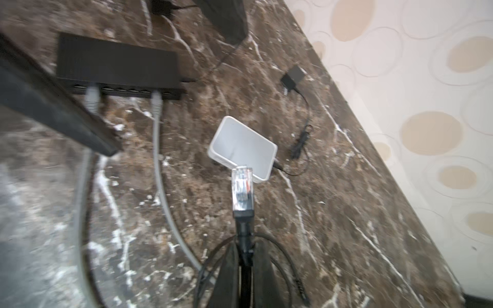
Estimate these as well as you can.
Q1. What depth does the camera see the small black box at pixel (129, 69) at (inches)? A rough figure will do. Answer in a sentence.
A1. Its depth is about 9 in.

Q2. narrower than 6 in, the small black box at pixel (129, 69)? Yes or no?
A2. yes

